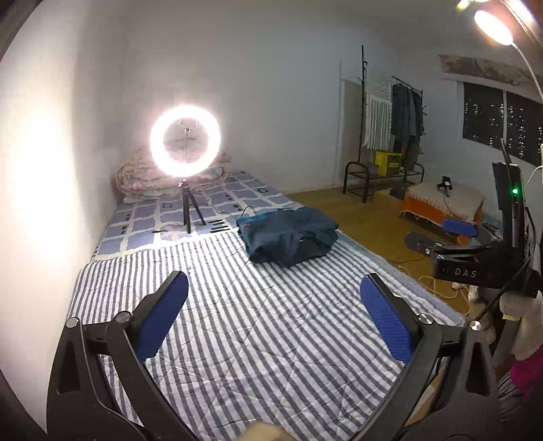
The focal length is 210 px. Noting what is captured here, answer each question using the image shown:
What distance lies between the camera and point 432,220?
1.30m

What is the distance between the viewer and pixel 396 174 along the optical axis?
2126 mm

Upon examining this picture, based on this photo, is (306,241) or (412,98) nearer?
(306,241)

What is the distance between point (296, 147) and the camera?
6.482ft

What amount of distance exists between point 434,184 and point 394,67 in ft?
6.10

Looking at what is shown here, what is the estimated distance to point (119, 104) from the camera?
3.525 ft

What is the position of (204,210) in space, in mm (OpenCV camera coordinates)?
(-321, -19, 948)

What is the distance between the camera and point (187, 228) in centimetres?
75.4

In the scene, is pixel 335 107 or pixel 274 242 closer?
pixel 274 242

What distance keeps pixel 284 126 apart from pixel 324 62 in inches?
35.17

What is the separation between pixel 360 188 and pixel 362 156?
15.29 inches

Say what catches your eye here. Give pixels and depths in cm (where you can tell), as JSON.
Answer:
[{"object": "dark teal garment", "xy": [288, 237], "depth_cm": 61.1}, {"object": "small tripod", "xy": [186, 142]}, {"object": "striped bed cover", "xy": [272, 322], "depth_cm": 39.6}, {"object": "rolled quilt", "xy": [136, 180], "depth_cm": 97.3}]

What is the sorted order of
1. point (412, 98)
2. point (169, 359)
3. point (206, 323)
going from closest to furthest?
point (169, 359) < point (206, 323) < point (412, 98)

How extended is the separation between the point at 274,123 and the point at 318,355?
72.21 inches

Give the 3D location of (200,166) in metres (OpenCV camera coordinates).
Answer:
(-0.258, -0.175, 0.707)

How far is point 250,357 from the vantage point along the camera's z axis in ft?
1.04

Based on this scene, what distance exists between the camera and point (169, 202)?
1043mm

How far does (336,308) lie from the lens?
1.389 feet
